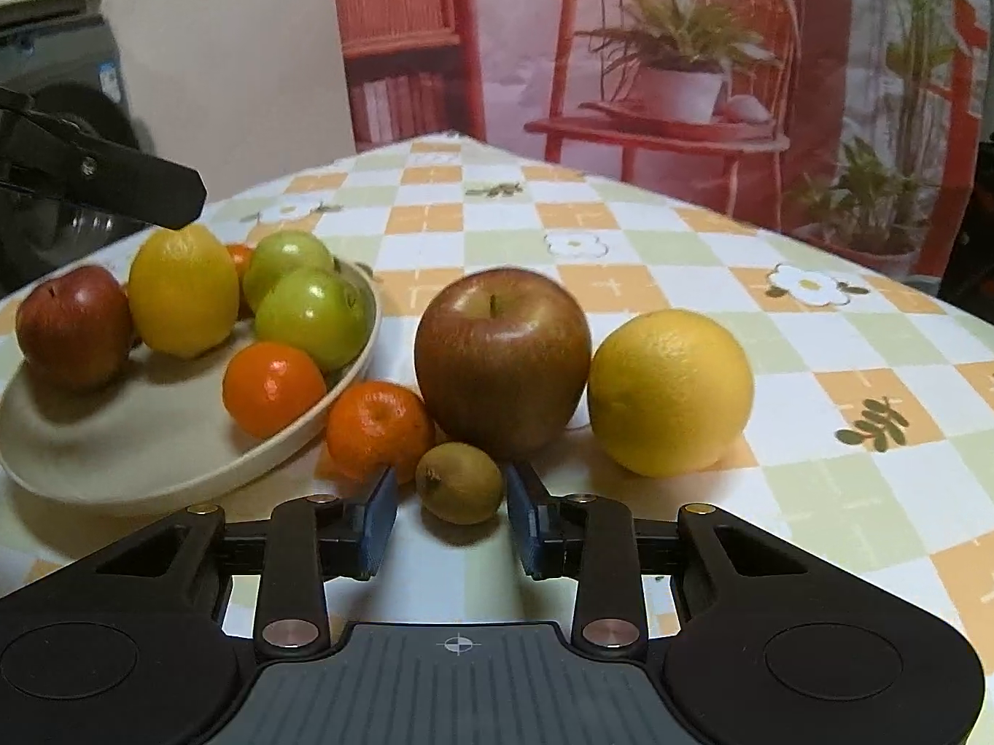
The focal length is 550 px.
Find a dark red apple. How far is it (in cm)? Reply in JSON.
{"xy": [74, 325], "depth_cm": 20.3}
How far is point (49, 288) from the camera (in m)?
0.209
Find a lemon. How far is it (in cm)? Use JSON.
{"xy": [669, 388], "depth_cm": 15.1}
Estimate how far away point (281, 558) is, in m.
0.076
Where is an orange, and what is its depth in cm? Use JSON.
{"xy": [272, 384], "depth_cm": 18.6}
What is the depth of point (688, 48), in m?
0.692
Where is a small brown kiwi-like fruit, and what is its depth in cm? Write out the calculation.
Position in the image: (459, 480)
Edges: (459, 442), (459, 525)
Apparent size = 525 - 442 = 83 px
Real size: about 2.5 cm
Depth = focal length * real size / apparent size = 550 * 2.5 / 83 = 16.6 cm
